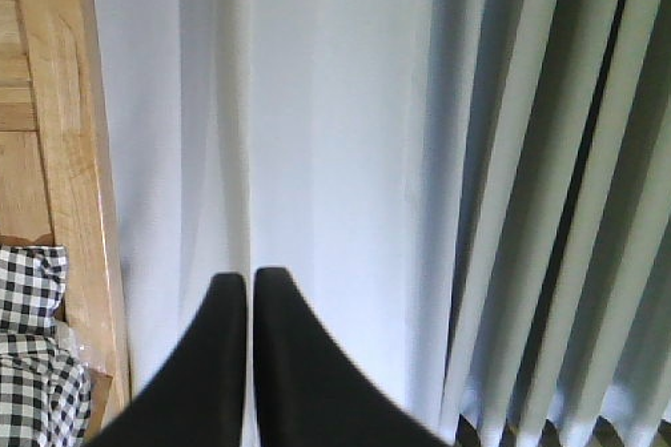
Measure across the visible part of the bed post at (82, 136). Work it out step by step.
Real size: about 7.2 cm
Edge pixels: (40, 141), (105, 134)
Apparent size = sqrt((105 - 40)^2 + (141 - 134)^2) = 65 px
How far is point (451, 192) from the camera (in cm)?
96.1
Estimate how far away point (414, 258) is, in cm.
88.3
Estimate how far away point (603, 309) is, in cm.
107.9
